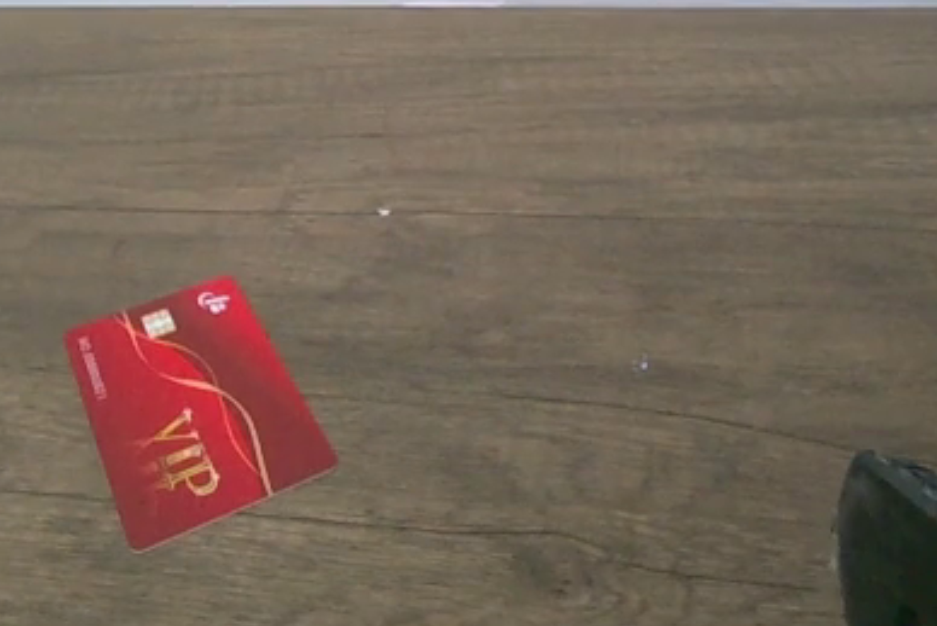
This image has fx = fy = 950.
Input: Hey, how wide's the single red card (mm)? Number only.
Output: 54
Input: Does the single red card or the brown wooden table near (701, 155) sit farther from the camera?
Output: brown wooden table
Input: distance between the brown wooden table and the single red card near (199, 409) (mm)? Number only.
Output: 203
